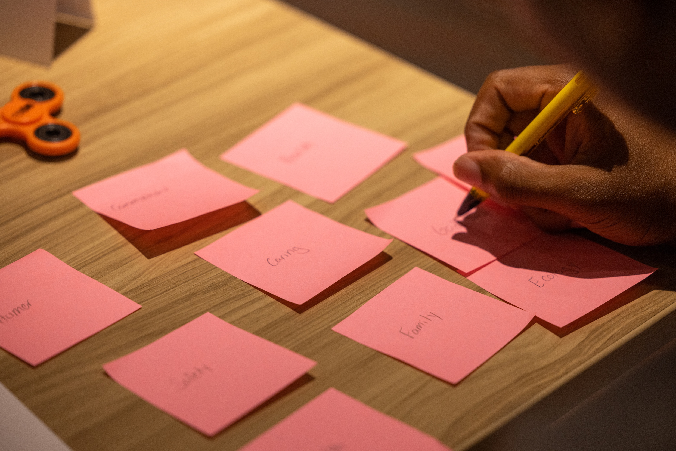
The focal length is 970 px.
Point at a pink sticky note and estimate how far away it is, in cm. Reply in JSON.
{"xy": [209, 372], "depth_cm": 48.3}
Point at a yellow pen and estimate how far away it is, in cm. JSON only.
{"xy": [541, 127], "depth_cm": 56.8}
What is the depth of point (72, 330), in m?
0.50
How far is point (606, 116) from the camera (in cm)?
56.3
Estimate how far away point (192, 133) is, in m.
0.65
